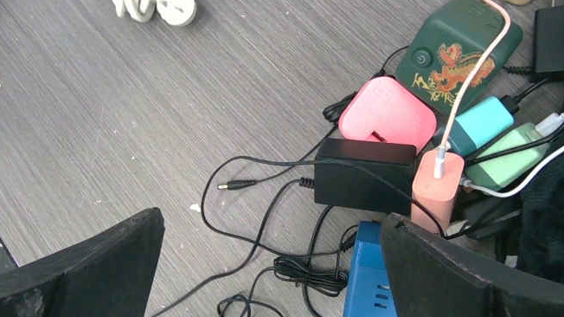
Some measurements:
Measuring in pixels up from the bottom edge of the photo, is the black adapter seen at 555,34 at a lesser height than the blue power strip?
No.
If you stood where the camera is, facing the same way, which way, right or left, would you turn your head to look straight at the dark green block seen at 464,25?
Right.
If you faced the camera, which of your ears, left or right, would be farther from the blue power strip?
Right.
Would you agree or disagree with calling it a mistake to say the blue power strip is left of the gripper from the camera's view?
Agree.
To increase the gap between the dark green block seen at 464,25 and the black adapter by moving only the dark green block seen at 464,25, do I sweep it left or right in the image?
Left.
If the picture were flipped upside down, would the blue power strip be above the dark green block seen at 464,25?
Yes.
